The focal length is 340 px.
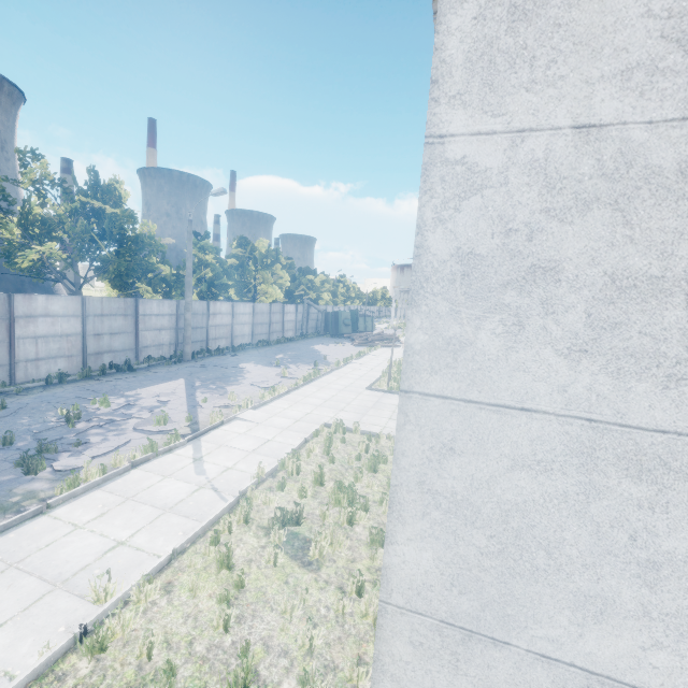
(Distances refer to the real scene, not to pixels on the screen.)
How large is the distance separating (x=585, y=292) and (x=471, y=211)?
0.68m

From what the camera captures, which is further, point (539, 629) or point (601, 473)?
point (539, 629)

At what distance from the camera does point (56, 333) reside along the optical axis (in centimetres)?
1545

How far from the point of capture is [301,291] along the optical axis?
151ft

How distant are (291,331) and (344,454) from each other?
94.1 ft

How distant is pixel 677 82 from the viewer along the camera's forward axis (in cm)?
148

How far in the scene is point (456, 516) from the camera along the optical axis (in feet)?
6.36

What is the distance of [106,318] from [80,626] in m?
16.7

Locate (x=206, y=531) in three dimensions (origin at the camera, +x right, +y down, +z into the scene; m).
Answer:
(-2.55, 3.49, 6.41)

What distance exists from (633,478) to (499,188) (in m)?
1.56

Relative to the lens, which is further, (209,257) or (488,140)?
(209,257)

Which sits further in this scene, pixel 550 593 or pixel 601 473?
pixel 550 593

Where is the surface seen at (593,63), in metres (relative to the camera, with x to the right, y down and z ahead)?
(1.13, -1.27, 1.56)

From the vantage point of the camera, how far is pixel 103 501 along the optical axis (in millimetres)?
7055

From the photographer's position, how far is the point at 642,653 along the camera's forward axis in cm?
171

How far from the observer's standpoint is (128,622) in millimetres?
4402

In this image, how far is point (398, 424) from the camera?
200 centimetres

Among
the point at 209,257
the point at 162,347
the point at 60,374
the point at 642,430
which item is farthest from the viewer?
the point at 209,257

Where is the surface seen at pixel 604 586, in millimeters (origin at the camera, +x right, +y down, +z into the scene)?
(1318, 1226, 1739)

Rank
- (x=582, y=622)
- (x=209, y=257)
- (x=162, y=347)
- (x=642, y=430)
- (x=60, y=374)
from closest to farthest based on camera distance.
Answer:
(x=642, y=430) → (x=582, y=622) → (x=60, y=374) → (x=162, y=347) → (x=209, y=257)

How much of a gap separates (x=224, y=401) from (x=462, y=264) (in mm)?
13765

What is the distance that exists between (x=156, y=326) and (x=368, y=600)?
2006 cm

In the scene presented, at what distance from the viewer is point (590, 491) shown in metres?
1.72
